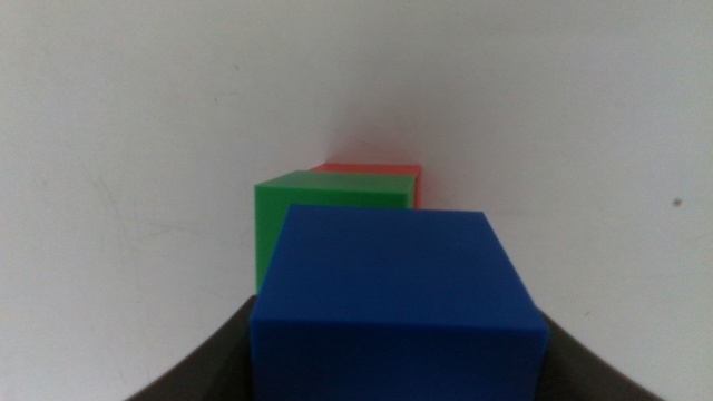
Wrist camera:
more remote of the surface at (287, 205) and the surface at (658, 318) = surface at (658, 318)
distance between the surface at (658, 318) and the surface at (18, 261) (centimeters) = 33.5
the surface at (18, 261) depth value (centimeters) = 28.1
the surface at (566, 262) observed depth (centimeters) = 24.4
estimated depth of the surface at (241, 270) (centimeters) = 26.6
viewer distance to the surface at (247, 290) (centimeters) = 26.6
